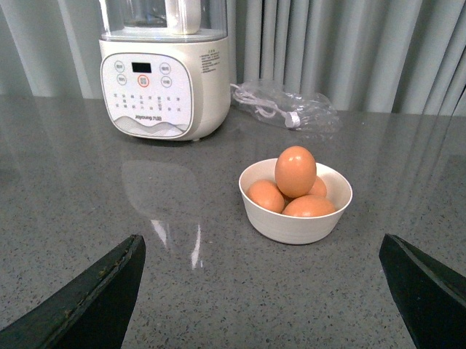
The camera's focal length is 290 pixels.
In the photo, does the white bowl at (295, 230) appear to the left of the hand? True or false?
false
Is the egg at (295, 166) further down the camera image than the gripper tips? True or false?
false
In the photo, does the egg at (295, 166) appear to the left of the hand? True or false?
false
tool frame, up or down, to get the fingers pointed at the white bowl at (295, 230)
down
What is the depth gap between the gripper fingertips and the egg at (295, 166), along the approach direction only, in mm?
180 millimetres
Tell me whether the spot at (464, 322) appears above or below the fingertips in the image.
below
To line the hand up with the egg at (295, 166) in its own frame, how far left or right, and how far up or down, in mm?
right by 53 millimetres, down by 65 millimetres
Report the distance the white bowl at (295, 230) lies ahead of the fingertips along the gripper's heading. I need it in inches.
5.4 inches
